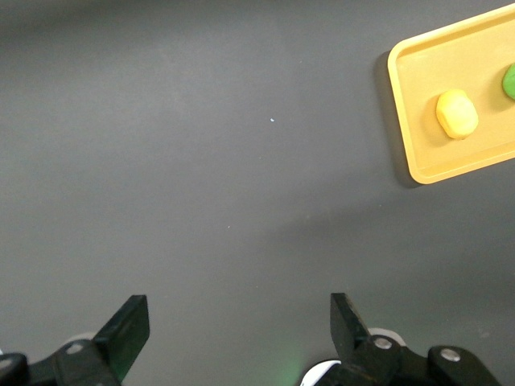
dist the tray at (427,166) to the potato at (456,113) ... 0.11 m.
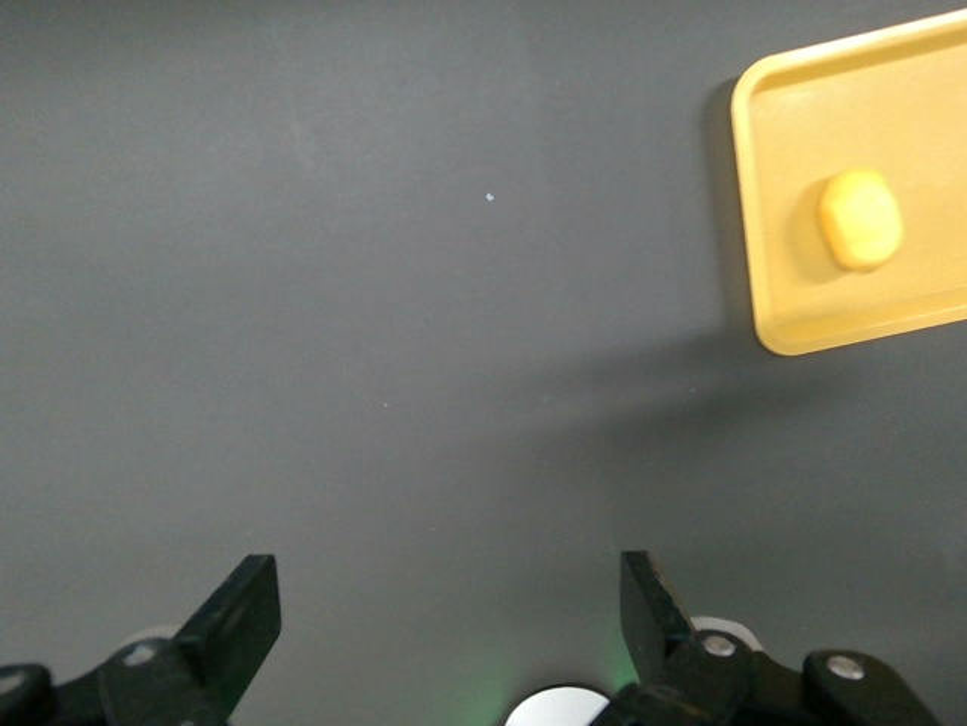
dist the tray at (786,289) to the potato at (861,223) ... 0.09 m.
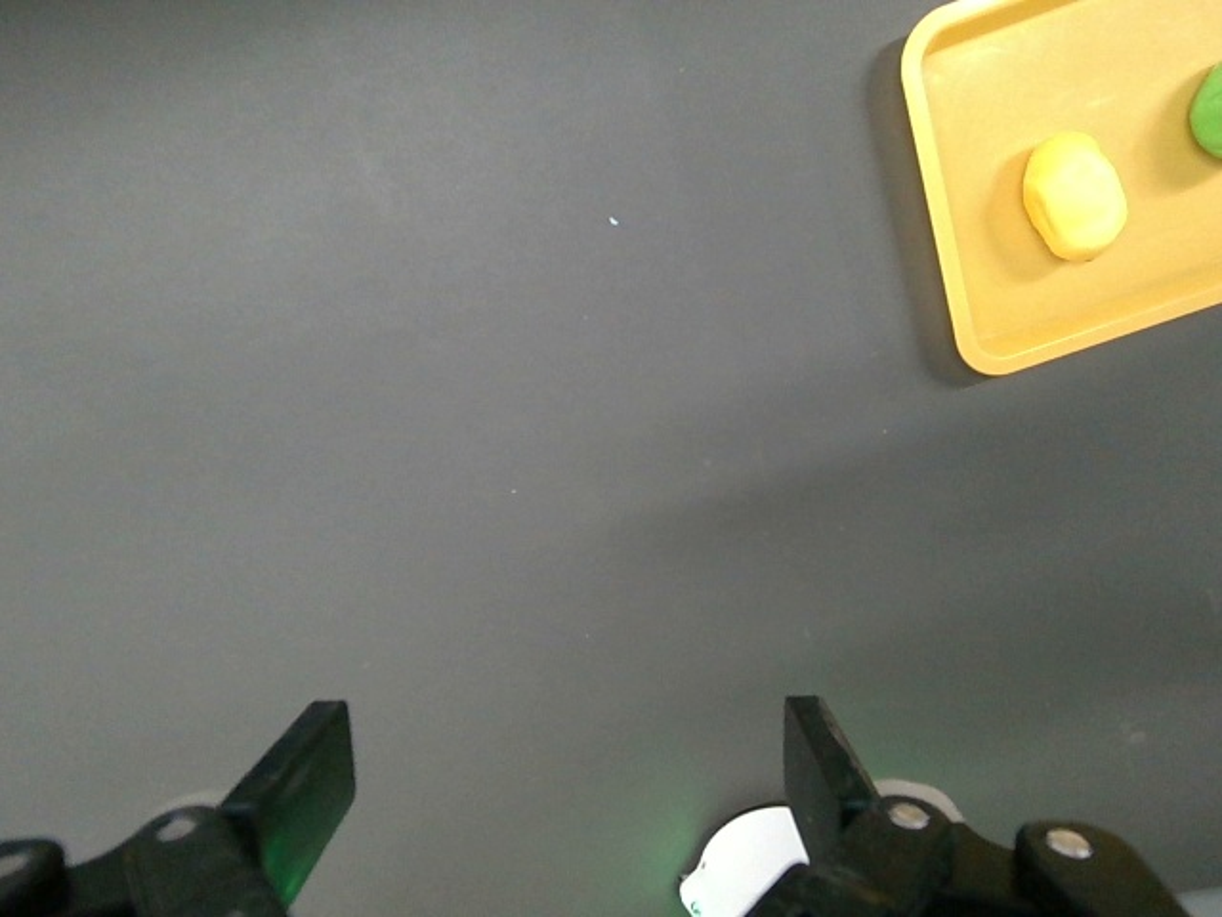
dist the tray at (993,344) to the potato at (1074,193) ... 0.12 m.
